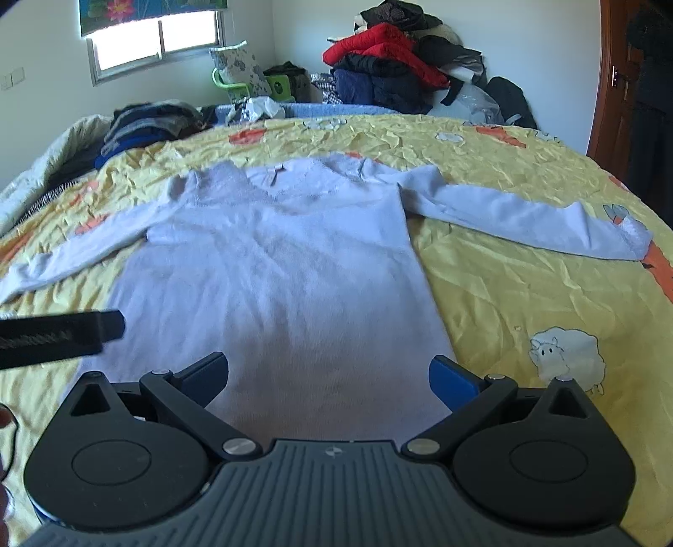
range to point <390, 99> - 132.4 centimetres.
point <273, 311> distance to camera - 22.4 centimetres.
camera proximity point <96, 386> vs point <78, 176> - Point <96, 386>.
distance from camera to point <224, 62> - 164.2 centimetres.
